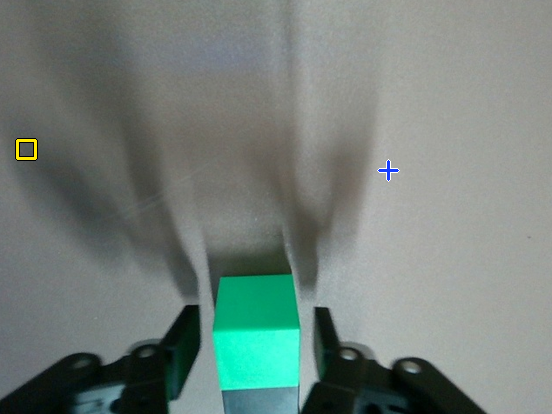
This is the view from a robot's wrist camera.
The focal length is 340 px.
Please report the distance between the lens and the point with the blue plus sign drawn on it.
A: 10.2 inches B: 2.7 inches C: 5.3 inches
C
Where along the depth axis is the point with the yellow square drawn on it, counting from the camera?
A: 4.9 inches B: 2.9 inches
A
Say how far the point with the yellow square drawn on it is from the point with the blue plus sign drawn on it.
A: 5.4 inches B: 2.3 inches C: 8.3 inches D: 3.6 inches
A
